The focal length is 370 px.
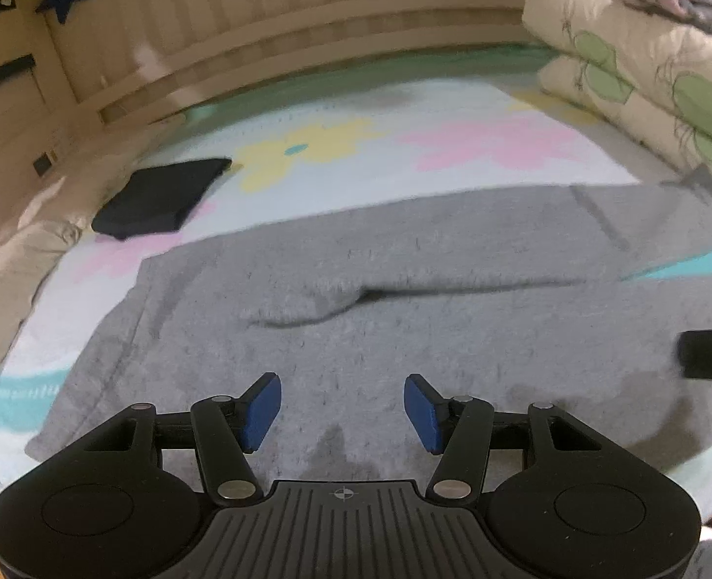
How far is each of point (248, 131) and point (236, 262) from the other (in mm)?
583

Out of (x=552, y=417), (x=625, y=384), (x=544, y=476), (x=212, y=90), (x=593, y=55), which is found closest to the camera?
(x=544, y=476)

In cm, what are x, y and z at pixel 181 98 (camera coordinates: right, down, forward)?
(-60.9, -67.6, 104.1)

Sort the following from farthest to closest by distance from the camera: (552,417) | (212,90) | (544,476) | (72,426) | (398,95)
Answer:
(212,90), (398,95), (72,426), (552,417), (544,476)

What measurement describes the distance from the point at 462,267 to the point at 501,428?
0.254 m

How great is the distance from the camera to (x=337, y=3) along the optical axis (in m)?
0.880

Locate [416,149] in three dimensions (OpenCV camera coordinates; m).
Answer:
(0.100, -0.228, 0.557)

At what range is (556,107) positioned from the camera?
621 millimetres

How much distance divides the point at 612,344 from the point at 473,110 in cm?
59.1

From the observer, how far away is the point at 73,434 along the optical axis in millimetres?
246

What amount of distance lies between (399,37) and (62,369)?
4.005 feet

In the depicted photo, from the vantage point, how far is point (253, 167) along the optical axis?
0.652 m

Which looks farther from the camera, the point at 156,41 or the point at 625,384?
the point at 156,41

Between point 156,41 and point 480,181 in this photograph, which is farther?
point 156,41

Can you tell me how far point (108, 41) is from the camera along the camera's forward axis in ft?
2.783

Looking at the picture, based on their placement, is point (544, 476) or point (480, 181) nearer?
point (544, 476)

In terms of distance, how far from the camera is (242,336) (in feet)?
1.068

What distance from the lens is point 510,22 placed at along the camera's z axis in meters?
0.911

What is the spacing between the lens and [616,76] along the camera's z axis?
401mm

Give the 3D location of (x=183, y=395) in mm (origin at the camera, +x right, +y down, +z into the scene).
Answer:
(-153, 94, 286)

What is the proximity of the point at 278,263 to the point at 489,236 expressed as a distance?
0.229 m

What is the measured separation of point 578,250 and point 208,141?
2.936 ft

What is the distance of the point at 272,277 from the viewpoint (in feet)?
1.214
